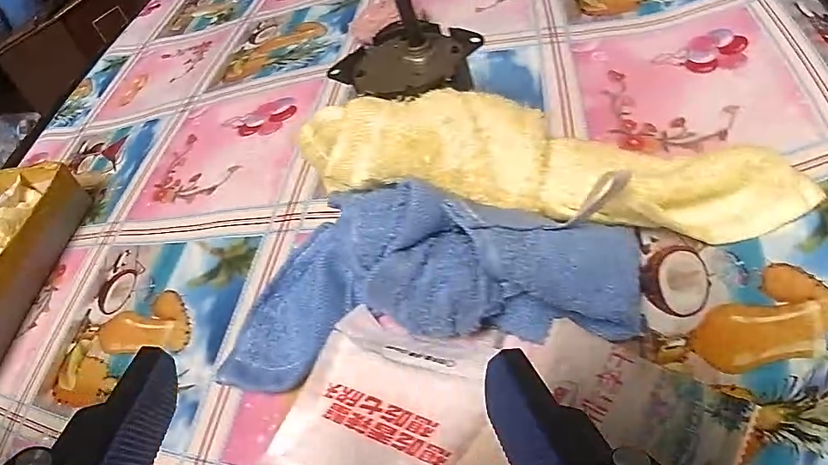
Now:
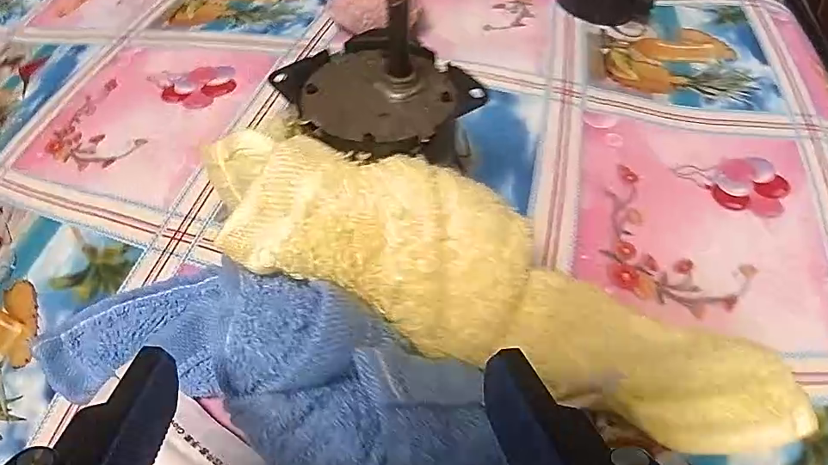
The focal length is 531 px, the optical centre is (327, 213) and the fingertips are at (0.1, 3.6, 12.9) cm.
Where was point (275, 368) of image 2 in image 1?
[393, 232]
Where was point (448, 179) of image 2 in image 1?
[472, 95]
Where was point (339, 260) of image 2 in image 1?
[413, 163]
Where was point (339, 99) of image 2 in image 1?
[381, 74]
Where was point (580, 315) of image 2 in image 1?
[599, 160]
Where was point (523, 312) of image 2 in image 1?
[554, 165]
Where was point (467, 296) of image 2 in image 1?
[508, 162]
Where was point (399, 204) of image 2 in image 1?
[443, 115]
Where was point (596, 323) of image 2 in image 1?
[613, 163]
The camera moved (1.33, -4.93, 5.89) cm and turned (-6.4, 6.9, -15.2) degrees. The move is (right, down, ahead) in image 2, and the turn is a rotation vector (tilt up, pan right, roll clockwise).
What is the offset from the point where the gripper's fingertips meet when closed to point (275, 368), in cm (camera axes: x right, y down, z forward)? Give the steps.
In image 1: (393, 232)
Lens distortion: small
With the camera's turn undone = (393, 232) rotated by (6.4, -6.9, 15.2) degrees = (330, 181)
Disparity in y = 181 − 368 = -187 px
Pixels from centre = 181 − 213 = -32 px
Depth = (focal length × move down − pixels from centre × move ahead) ÷ disparity = (531 × (-4.93) − (-32) × 5.89) ÷ (-187) = (-2617.83 − (-188.48)) ÷ (-187) = -2429.35 ÷ (-187) = 13.0 cm
Right of the camera = (x − centre x) × depth ÷ focal length = (275 − 327) × 13.0 ÷ 531 = -1.3 cm
Down from the camera = (y − centre y) × depth ÷ focal length = (368 − 213) × 13.0 ÷ 531 = 3.8 cm
Offset = (right, down, depth) − fingertips = (-1.3, 3.8, 13.0) − (0.1, 3.6, 12.9) = (-1.4, 0.2, 0.1) cm
Between the fingers? yes
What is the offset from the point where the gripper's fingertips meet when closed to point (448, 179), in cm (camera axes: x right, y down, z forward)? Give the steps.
In image 1: (472, 95)
Lens distortion: small
With the camera's turn undone = (472, 95) rotated by (6.4, -6.9, 15.2) degrees = (442, 70)
Disparity in y = 70 − 179 = -109 px
Pixels from centre = 70 − 213 = -143 px
Depth = (focal length × move down − pixels from centre × move ahead) ÷ disparity = (531 × (-4.93) − (-143) × 5.89) ÷ (-109) = (-2617.83 − (-842.27)) ÷ (-109) = -1775.56 ÷ (-109) = 16.3 cm
Right of the camera = (x − centre x) × depth ÷ focal length = (448 − 327) × 16.3 ÷ 531 = 3.7 cm
Down from the camera = (y − centre y) × depth ÷ focal length = (179 − 213) × 16.3 ÷ 531 = -1.0 cm
Offset = (right, down, depth) − fingertips = (3.7, -1.0, 16.3) − (0.1, 3.6, 12.9) = (3.6, -4.6, 3.4) cm
Between the fingers? no
